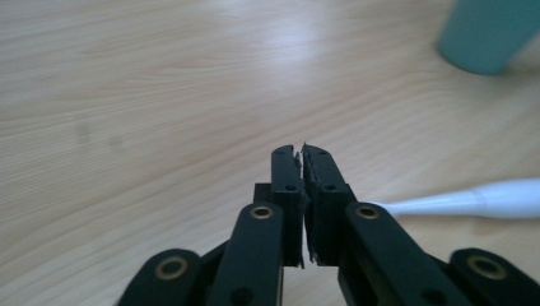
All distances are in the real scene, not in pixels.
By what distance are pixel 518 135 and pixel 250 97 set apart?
220mm

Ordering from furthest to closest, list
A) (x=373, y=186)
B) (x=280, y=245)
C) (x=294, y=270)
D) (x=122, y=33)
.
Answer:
(x=122, y=33) → (x=373, y=186) → (x=294, y=270) → (x=280, y=245)

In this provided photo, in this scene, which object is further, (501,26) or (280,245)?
(501,26)

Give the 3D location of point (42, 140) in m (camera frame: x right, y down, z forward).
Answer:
(-0.162, -0.009, 0.195)

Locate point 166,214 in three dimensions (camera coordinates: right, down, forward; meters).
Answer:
(-0.064, 0.038, 0.170)

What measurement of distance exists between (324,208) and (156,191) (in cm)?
13.5

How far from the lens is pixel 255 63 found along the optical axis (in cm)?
25.5

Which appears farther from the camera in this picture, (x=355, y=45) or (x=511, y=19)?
(x=355, y=45)

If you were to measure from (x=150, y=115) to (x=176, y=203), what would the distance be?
0.08 meters

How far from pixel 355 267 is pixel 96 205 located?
0.17 m

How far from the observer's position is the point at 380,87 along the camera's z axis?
0.804 feet

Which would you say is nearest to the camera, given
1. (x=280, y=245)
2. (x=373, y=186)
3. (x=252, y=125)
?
(x=280, y=245)

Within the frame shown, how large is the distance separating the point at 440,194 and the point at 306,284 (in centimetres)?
11.2

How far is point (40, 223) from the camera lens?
6.41 inches

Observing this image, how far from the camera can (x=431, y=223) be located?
175 millimetres

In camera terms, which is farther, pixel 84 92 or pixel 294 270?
pixel 84 92

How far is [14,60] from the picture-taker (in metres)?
0.24

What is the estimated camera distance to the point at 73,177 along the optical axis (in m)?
0.18

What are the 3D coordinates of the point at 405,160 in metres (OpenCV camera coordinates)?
(0.099, 0.005, 0.202)

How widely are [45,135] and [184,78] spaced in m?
0.11

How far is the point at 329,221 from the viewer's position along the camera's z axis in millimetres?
77

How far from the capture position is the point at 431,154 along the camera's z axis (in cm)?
20.6

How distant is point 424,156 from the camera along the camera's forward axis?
0.20m
